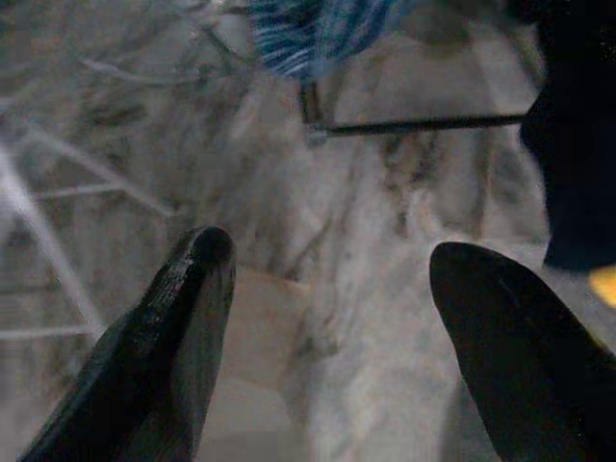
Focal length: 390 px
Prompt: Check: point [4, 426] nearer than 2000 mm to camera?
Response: Yep.

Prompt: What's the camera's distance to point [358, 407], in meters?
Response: 0.640 m.

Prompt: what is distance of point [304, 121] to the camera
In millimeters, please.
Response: 855 mm.

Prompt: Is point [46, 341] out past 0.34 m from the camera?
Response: Yep.

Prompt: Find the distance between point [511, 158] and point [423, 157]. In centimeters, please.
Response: 18.1 cm.

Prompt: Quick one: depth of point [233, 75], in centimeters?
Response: 107.0 cm.

